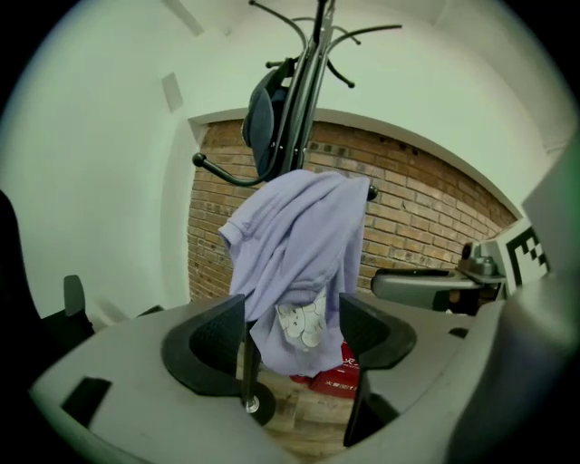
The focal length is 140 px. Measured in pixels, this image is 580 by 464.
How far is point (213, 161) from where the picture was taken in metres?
0.703

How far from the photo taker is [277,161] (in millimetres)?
203

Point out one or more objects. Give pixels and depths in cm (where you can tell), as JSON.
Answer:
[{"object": "rack", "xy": [308, 91]}, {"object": "dark bag", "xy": [262, 117], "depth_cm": 17.2}, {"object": "garment", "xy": [295, 254]}]

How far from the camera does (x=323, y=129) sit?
1.832 ft

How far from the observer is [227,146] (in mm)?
674

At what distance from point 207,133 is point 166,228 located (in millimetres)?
653

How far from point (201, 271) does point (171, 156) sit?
0.741 metres

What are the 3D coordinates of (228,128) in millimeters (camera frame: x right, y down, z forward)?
(-370, -609, 657)

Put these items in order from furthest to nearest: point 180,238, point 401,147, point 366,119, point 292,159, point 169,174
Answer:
point 180,238
point 169,174
point 401,147
point 366,119
point 292,159

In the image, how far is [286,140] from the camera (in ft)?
0.641

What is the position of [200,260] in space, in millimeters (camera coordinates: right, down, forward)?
(-599, 197, 799)

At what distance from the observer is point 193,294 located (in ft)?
2.858

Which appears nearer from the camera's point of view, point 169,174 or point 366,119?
point 366,119

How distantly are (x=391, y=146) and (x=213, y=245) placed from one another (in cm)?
109.6

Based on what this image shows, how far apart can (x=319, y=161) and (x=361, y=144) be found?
8.56 inches

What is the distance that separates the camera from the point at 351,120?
452 millimetres

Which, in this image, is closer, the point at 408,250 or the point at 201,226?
the point at 408,250

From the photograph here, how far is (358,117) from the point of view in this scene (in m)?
0.416
